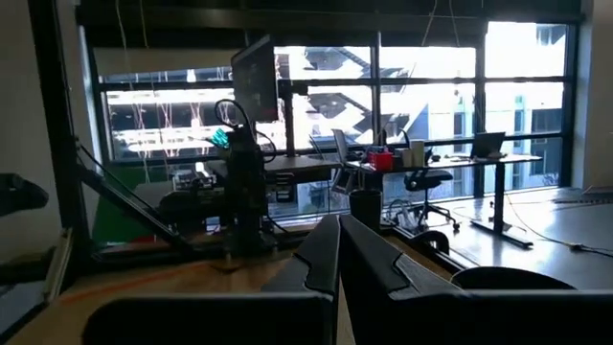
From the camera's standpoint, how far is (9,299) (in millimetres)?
576

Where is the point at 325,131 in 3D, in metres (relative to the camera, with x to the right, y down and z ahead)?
(0.156, -0.495, 3.662)

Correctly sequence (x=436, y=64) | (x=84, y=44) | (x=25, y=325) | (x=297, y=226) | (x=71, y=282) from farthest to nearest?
(x=436, y=64) > (x=84, y=44) > (x=297, y=226) > (x=71, y=282) > (x=25, y=325)

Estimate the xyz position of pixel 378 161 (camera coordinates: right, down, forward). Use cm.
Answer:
(53.3, -10.0, 248.6)

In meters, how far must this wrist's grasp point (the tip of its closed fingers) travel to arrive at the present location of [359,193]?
0.64

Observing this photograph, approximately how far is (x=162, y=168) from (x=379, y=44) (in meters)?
2.81

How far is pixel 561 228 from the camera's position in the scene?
3.10m

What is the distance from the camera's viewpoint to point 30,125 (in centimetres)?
251.7

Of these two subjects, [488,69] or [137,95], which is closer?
[137,95]

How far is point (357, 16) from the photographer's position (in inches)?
138.00

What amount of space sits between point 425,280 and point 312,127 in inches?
142.00

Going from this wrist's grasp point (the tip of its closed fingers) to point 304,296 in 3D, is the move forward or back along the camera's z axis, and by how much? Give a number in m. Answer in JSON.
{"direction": "back", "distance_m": 0.074}

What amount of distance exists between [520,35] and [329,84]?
270.5 cm

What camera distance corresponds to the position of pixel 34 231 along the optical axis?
97.71 inches

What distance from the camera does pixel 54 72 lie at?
0.60 meters

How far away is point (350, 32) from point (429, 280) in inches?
151.19

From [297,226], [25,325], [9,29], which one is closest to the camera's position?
[25,325]

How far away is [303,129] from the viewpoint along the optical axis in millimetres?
3610

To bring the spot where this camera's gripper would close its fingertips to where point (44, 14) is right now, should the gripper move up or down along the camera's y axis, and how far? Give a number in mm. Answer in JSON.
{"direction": "up", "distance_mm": 318}

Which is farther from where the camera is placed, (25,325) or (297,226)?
(297,226)

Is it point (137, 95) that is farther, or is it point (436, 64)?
point (436, 64)

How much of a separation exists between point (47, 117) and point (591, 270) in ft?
10.41

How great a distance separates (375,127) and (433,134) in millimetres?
803

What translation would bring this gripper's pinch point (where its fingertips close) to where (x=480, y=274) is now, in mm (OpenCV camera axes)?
(225, 122, 323)

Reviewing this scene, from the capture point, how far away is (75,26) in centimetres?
286.0

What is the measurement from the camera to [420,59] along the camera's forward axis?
3790 mm

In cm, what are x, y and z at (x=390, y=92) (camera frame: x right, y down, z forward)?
(95.0, -98.7, 377.1)
